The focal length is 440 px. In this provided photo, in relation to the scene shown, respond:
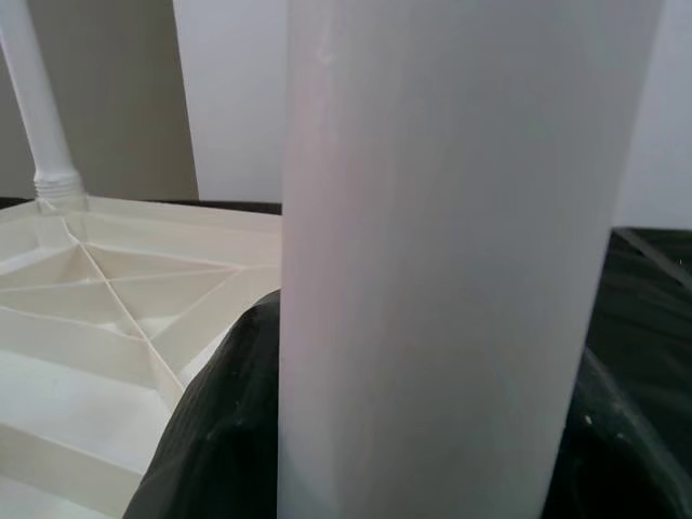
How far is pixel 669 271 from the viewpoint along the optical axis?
45.4 cm

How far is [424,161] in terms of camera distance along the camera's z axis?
0.052 metres

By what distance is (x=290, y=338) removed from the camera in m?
0.057

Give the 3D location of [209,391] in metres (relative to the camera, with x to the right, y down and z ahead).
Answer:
(-0.019, 0.019, 0.059)

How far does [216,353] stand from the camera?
68 mm

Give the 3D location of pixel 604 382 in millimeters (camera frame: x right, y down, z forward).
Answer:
(37, 19, 63)

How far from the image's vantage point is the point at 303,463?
0.190ft

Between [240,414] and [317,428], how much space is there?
0.033 ft

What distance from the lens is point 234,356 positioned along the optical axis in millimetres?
64

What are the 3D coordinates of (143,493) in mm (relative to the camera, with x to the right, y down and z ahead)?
(-26, 31, 56)

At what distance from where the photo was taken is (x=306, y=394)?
5.6 centimetres

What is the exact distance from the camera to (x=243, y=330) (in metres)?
0.068

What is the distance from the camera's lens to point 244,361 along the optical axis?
62mm
